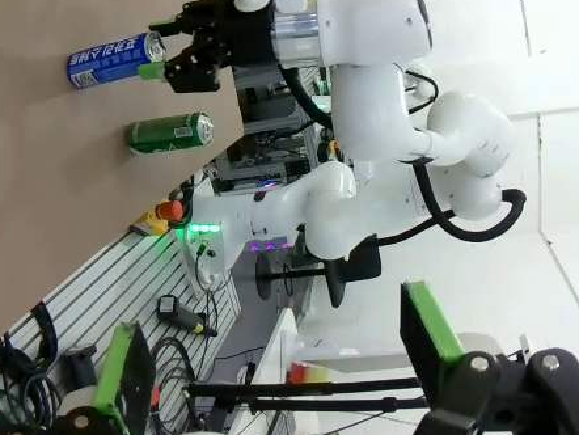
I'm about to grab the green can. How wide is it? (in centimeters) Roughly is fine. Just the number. 5
